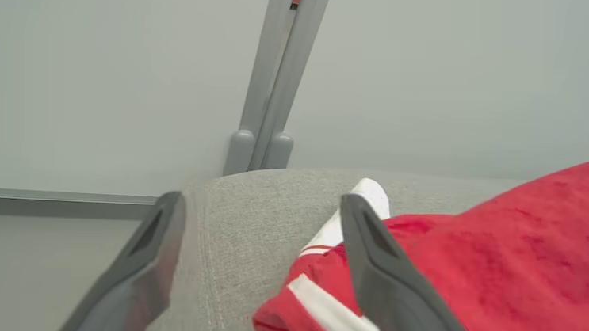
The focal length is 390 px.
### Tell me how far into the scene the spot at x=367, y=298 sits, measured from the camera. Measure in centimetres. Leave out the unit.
8.9

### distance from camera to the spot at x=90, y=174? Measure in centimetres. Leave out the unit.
60.4

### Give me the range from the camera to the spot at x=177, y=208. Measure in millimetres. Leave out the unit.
98

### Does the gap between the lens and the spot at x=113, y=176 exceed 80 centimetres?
No.

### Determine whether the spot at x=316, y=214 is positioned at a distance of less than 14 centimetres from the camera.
No.

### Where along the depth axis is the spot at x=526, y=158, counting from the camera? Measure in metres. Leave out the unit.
0.861

